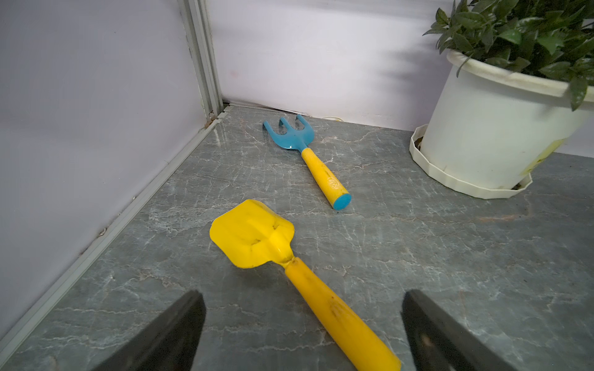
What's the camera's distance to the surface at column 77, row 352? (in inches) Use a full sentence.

The camera is separated from the surface at column 77, row 352 by 6.0 in.

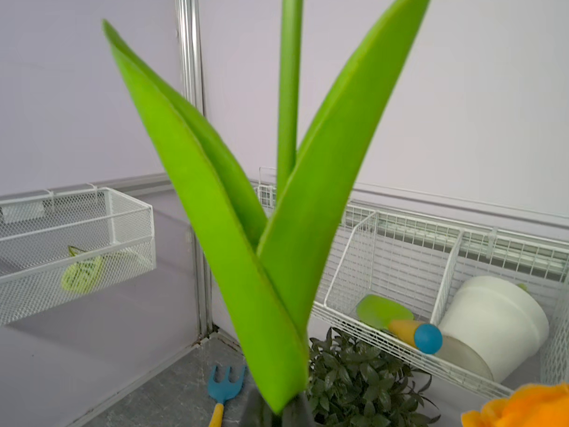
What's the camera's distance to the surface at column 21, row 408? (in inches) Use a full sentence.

The camera is separated from the surface at column 21, row 408 by 19.9 in.

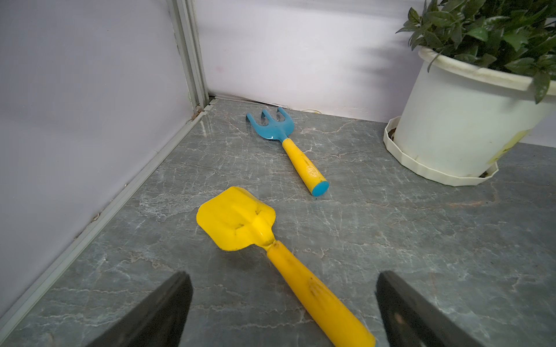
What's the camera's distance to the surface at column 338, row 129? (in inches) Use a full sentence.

The camera is separated from the surface at column 338, row 129 by 14.7 in.

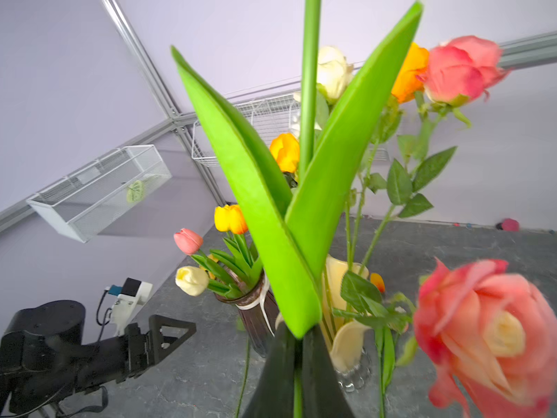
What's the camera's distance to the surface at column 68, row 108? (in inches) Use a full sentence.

The camera is separated from the surface at column 68, row 108 by 25.9 in.

